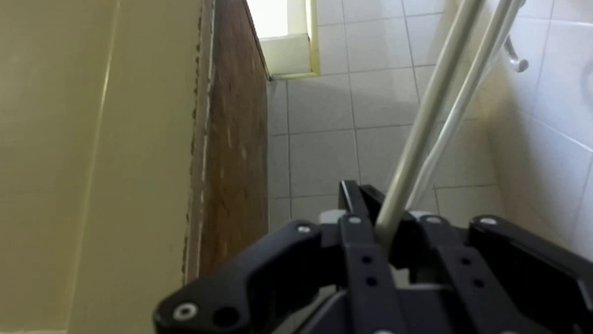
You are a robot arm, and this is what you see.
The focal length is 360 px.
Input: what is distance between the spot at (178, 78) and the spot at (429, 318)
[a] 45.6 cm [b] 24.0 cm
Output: b
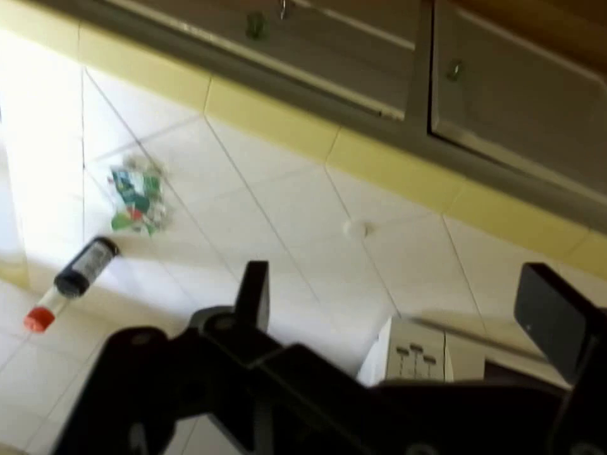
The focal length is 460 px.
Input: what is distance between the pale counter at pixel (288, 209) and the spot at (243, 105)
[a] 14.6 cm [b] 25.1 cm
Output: a
